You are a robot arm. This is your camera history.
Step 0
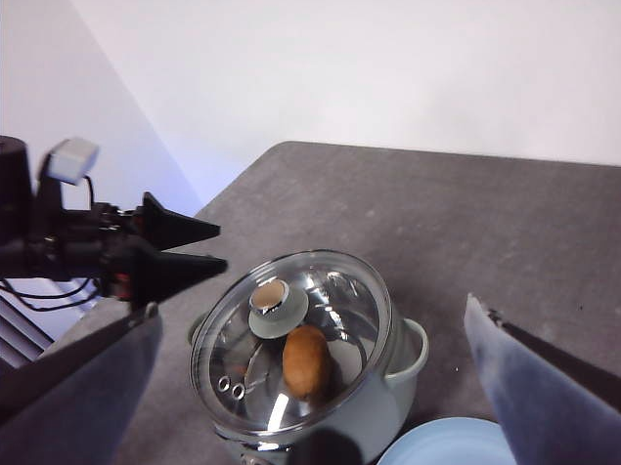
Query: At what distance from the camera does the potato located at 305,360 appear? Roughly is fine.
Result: 0.49 m
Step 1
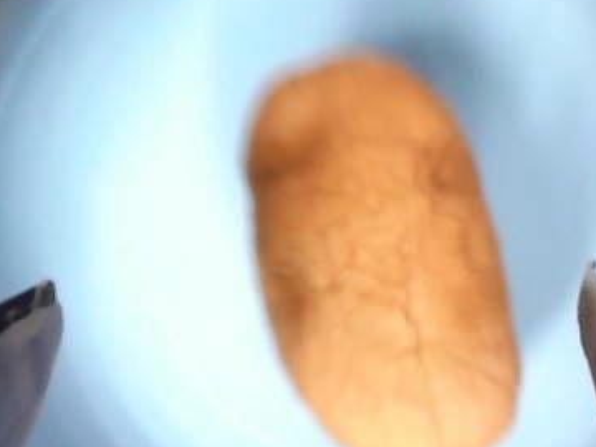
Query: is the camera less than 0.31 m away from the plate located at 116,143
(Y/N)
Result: Y
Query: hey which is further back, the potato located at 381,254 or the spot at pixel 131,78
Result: The spot at pixel 131,78
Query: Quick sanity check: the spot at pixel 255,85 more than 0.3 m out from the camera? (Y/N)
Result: N
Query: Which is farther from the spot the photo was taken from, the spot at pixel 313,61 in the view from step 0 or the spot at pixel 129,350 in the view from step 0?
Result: The spot at pixel 313,61 in the view from step 0
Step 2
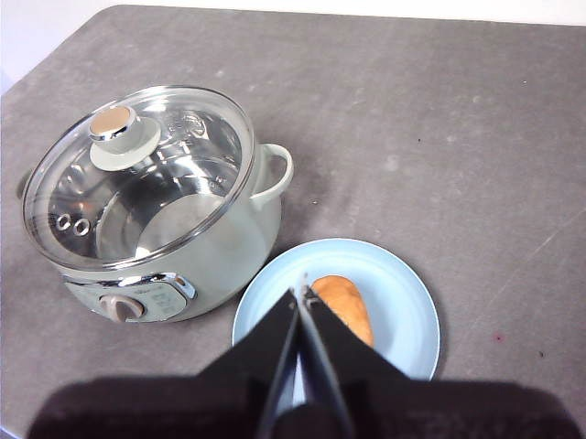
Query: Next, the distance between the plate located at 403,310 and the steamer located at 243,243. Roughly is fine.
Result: 0.18 m
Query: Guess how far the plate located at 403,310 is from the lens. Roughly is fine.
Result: 0.42 m
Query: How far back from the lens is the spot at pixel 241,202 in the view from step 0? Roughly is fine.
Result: 1.01 m
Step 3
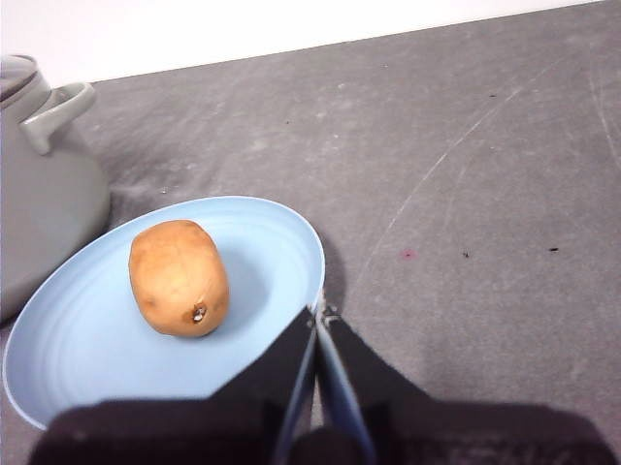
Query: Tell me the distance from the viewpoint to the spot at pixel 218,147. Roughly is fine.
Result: 0.49 m
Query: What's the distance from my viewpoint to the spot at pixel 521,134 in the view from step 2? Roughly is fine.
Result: 0.53 m
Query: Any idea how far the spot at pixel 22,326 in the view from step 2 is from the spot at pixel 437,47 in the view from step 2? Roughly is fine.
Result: 0.71 m
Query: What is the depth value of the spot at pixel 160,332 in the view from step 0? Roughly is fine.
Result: 0.13 m
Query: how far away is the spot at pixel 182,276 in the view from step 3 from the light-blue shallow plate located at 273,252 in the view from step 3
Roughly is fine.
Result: 0.09 m
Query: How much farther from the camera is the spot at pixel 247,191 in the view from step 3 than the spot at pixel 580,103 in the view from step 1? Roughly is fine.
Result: 0.22 m
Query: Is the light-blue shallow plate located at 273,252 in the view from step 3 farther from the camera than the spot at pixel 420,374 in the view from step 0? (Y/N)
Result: N
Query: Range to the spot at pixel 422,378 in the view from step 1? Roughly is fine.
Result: 0.15 m
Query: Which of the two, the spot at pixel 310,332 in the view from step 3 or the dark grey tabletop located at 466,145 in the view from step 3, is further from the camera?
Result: The dark grey tabletop located at 466,145 in the view from step 3
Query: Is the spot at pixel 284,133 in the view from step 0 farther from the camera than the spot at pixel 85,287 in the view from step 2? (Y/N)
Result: Y
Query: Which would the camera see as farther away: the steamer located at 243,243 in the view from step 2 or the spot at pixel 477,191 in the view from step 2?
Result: The spot at pixel 477,191 in the view from step 2
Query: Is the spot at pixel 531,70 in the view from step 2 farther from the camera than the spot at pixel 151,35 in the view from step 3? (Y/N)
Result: N
